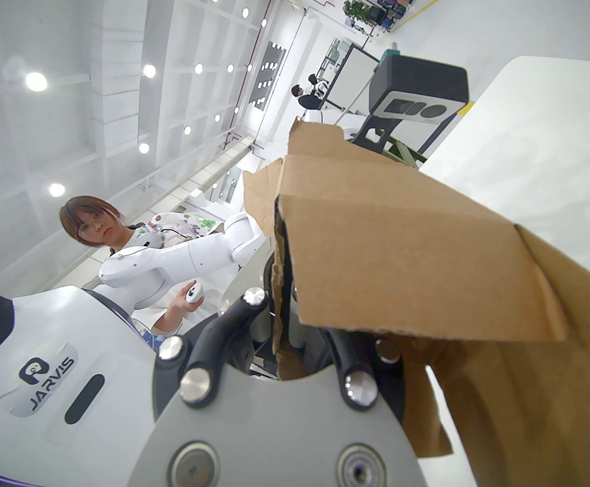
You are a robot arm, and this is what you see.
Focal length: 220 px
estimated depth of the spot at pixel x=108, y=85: 343.3 cm.
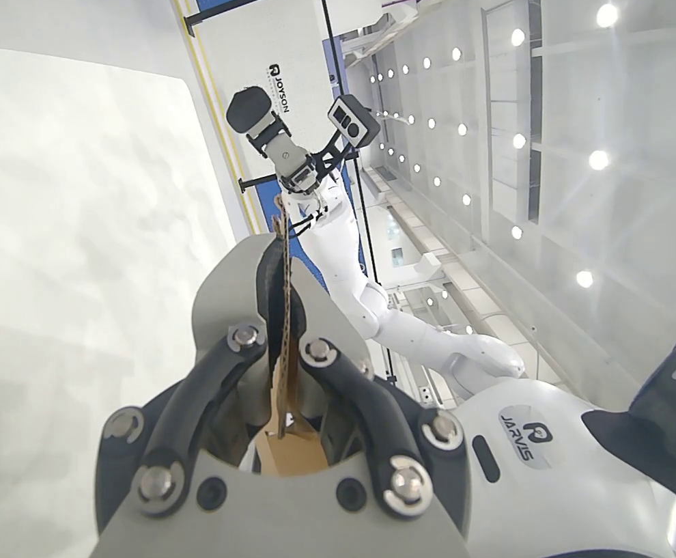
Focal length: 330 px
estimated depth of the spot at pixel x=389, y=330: 73.1 cm.
